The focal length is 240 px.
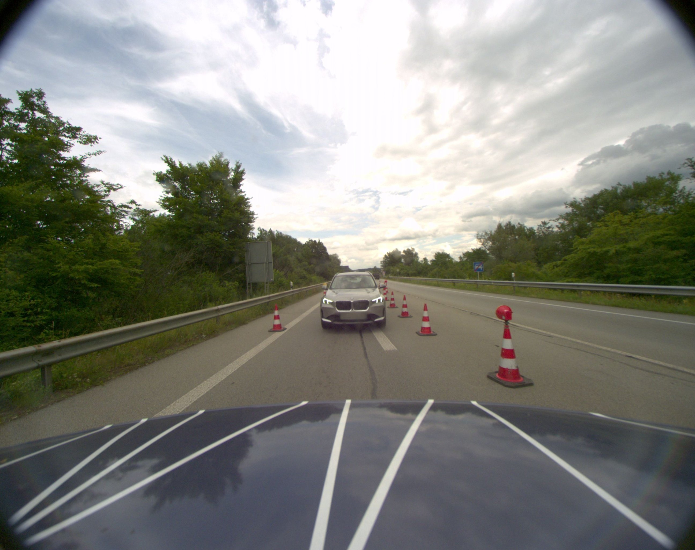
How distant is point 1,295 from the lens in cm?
465

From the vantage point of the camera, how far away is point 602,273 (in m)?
15.9

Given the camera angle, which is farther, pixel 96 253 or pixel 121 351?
pixel 96 253

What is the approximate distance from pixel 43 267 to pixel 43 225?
1284 millimetres

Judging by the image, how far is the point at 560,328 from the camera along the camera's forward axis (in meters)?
6.63

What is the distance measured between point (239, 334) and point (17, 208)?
5.36 m

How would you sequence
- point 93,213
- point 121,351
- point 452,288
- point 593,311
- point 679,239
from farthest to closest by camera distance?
point 452,288 > point 679,239 > point 593,311 > point 93,213 > point 121,351

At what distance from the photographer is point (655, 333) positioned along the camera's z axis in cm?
583

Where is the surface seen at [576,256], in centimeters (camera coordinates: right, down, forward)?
(1451, -138, 1553)

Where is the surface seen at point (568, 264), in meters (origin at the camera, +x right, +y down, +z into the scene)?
(14.07, -0.84, 15.63)

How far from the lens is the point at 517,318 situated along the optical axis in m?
8.26

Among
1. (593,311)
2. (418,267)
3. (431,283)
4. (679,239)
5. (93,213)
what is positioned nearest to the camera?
(93,213)

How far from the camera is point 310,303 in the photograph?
1442cm

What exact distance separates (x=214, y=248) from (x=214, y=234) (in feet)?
3.21

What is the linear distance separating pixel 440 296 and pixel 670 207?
47.2 feet

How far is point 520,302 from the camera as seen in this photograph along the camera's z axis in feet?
38.9

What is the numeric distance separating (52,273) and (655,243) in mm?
23041

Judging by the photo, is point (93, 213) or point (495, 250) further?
point (495, 250)

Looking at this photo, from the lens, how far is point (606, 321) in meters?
7.25

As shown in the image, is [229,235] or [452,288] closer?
[229,235]

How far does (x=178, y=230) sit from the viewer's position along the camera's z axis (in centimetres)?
1323

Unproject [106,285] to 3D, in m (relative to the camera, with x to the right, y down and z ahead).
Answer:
(-5.91, 0.19, 5.94)

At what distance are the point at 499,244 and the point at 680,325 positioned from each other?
137 ft
